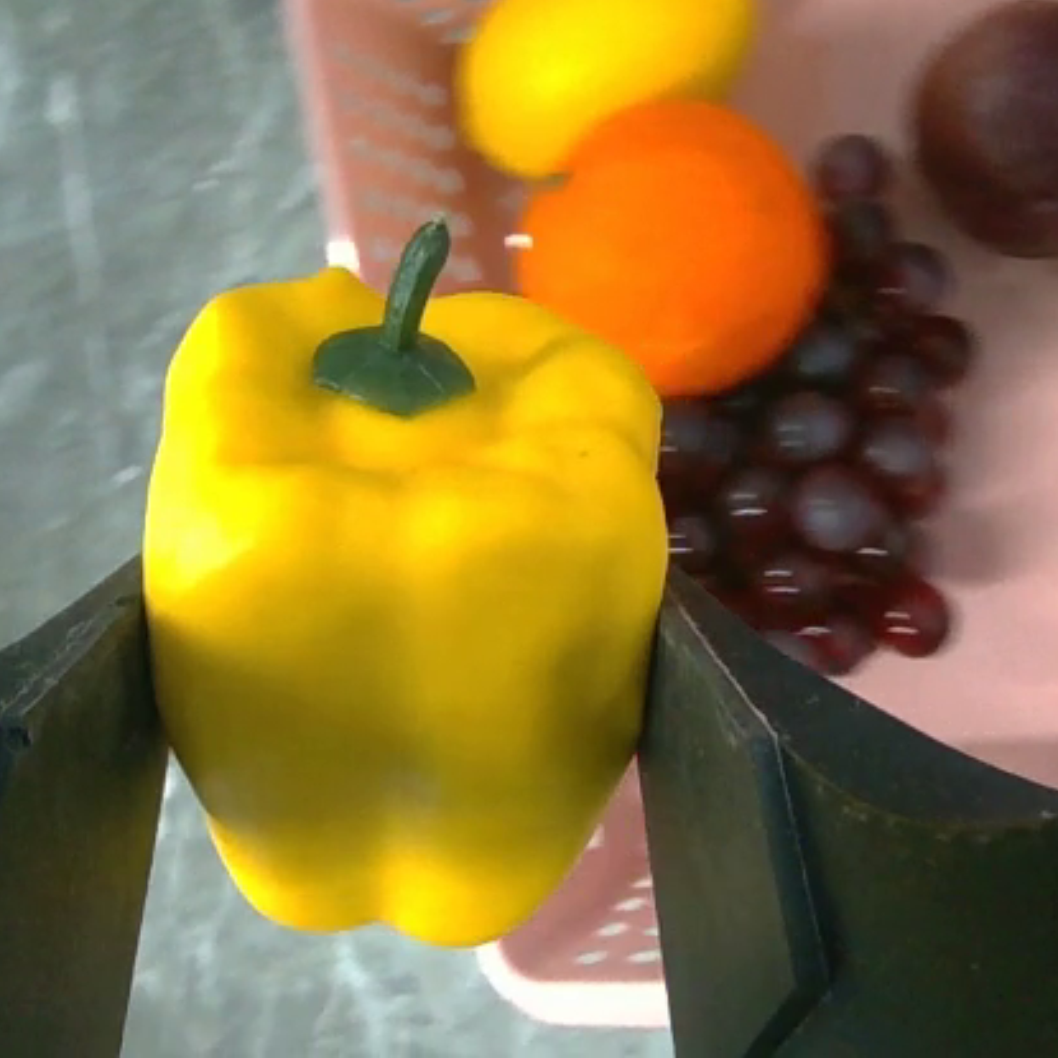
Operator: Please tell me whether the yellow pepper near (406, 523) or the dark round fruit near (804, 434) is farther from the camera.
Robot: dark round fruit
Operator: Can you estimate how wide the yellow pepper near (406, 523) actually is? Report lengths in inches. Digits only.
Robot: 2.3
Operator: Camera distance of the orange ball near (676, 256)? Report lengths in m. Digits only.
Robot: 0.256
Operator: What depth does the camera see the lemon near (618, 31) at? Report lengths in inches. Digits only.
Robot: 11.5
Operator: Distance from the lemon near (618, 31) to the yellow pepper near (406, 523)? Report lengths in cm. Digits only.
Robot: 21.5
